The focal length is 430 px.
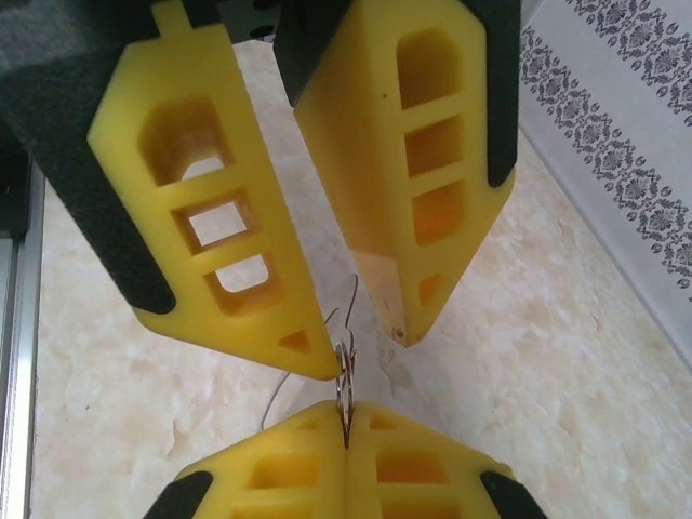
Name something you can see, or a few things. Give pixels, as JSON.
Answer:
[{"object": "keyring", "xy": [344, 373]}]

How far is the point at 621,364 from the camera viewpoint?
1.675 feet

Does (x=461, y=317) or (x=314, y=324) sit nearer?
(x=314, y=324)

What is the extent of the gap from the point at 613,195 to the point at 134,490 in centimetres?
72.7

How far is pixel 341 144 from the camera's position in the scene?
0.272ft

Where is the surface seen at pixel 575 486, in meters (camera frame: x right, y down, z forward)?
(0.215, 0.208, 0.395)

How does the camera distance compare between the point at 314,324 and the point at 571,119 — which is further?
the point at 571,119

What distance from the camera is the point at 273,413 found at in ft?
1.09

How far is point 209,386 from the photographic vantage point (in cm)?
32.7

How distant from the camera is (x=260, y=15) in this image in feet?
0.30

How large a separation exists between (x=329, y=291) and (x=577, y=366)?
30.3 centimetres

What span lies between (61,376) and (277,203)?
312mm

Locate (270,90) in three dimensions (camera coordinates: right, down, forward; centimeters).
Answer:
(-10.0, -23.1, 56.3)

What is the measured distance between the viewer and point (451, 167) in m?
0.07

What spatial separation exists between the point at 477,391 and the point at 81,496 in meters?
0.33

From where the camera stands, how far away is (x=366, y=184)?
7.7 centimetres

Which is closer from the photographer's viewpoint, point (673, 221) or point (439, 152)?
point (439, 152)

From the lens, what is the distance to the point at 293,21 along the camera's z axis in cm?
8.6
